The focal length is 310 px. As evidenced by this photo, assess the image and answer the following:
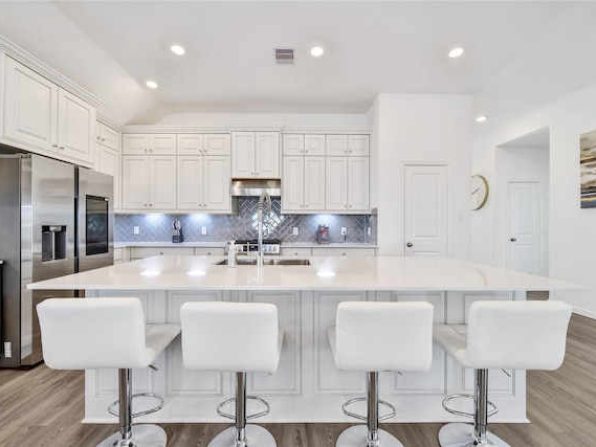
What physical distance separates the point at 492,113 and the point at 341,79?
9.05 feet

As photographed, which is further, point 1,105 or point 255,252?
point 255,252

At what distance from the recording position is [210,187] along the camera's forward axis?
4436 mm

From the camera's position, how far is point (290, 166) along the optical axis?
4406 mm

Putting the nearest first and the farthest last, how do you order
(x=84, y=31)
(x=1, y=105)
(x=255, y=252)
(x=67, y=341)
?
(x=67, y=341) → (x=1, y=105) → (x=84, y=31) → (x=255, y=252)

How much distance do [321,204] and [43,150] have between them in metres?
3.11

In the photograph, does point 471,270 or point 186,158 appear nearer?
point 471,270

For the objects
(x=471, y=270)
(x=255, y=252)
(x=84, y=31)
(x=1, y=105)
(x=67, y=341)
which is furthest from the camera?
(x=255, y=252)

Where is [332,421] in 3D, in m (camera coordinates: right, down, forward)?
(0.21, 1.18, 1.85)

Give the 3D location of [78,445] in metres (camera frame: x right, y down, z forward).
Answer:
(-1.18, 1.20, 1.67)

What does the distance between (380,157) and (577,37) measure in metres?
2.09

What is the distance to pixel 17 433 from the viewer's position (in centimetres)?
176

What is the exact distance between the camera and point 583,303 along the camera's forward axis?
12.9ft

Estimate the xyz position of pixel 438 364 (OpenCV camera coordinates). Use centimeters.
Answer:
(86, 87, 190)

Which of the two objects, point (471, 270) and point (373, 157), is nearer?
point (471, 270)

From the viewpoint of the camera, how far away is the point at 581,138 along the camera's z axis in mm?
3897

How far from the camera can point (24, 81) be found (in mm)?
2595

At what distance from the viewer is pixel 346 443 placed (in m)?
1.64

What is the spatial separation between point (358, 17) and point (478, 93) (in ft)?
7.52

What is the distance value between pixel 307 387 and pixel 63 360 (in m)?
1.27

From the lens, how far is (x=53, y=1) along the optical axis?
2.45m

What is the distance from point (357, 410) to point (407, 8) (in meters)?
3.01

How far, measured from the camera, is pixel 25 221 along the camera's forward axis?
2.51 m
